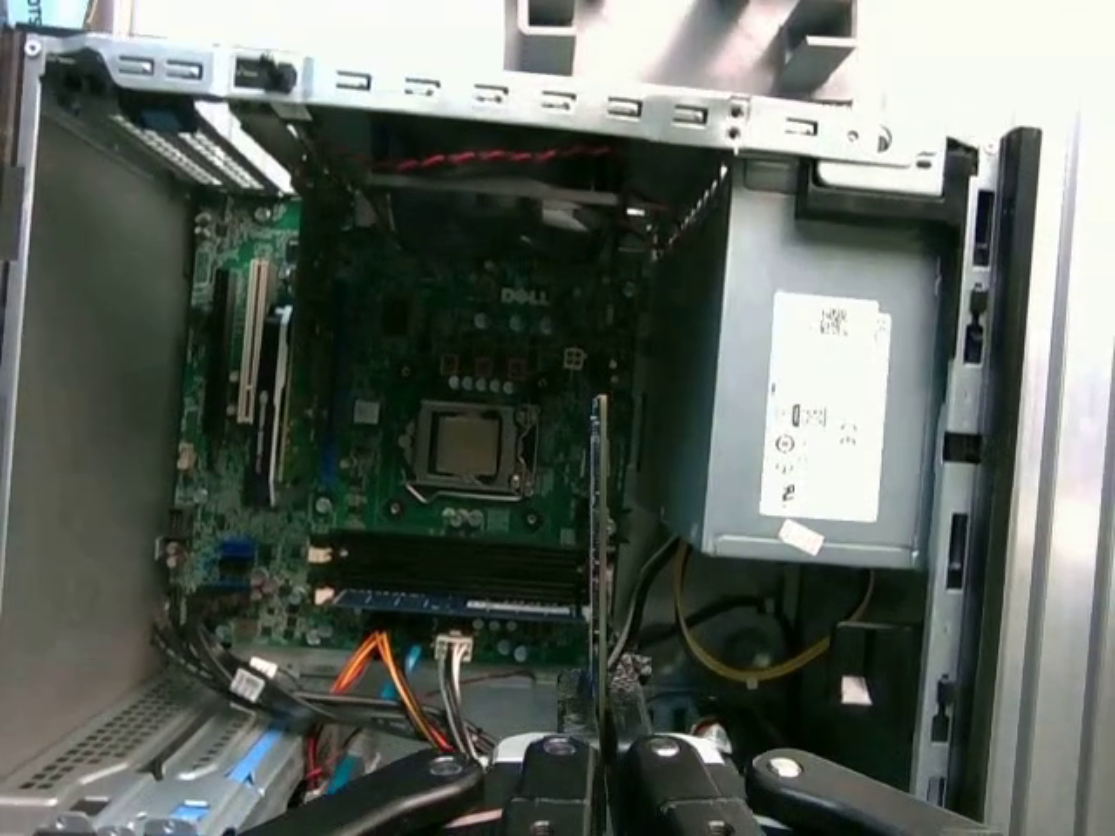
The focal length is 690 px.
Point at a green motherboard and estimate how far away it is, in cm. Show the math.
Position in the image: (380, 391)
Edges: (182, 414), (628, 454)
Size in the image = √((628 − 182)² + (454 − 414)²) = 448 px
True size ≈ 24.4 cm
Depth = focal length × true size ÷ size in the image = 690 × 24.4 ÷ 448 = 37.6 cm
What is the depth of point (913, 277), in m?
0.244
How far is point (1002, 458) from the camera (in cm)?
23.3
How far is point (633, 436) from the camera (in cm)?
38.7
